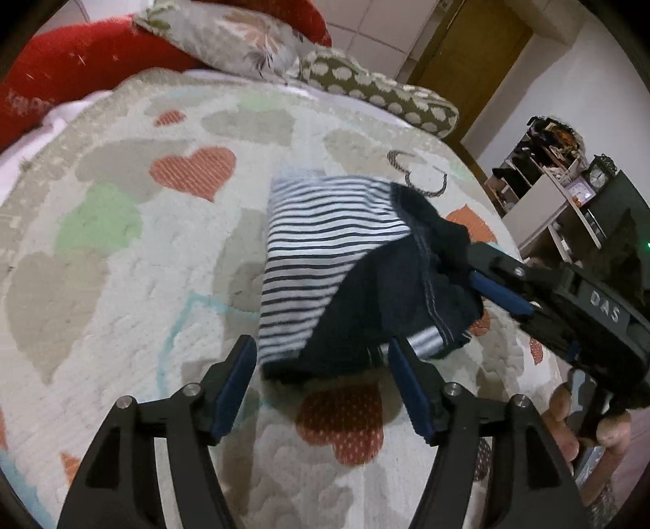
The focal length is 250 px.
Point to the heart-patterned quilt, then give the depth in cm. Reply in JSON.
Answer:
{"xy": [122, 285], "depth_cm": 12.7}

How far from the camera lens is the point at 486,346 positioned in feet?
0.658

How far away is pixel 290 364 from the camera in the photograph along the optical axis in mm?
115

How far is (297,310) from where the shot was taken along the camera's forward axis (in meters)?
0.127

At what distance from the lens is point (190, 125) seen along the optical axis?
23.5cm

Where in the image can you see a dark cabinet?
[616,219]

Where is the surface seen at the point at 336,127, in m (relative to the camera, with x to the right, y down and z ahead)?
(0.021, -0.221, 0.333)

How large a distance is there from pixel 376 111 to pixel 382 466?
0.587 metres

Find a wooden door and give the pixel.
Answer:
(467, 60)

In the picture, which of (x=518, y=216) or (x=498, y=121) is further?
(x=498, y=121)

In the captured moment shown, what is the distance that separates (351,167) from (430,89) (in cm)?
253.6

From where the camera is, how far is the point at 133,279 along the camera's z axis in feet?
0.434

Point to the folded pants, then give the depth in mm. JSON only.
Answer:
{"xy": [337, 261], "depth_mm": 140}

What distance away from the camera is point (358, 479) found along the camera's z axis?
11.2 centimetres

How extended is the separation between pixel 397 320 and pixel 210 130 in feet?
0.927

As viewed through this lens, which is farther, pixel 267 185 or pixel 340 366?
pixel 267 185

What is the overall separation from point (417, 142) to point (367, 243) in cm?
41.2

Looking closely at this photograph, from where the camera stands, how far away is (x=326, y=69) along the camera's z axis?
40.4 cm

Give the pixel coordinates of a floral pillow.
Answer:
(243, 41)

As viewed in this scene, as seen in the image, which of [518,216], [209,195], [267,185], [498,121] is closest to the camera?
[209,195]

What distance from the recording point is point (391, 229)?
0.155 meters

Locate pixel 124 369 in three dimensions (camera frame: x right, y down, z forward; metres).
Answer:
(-0.115, 0.056, 0.103)
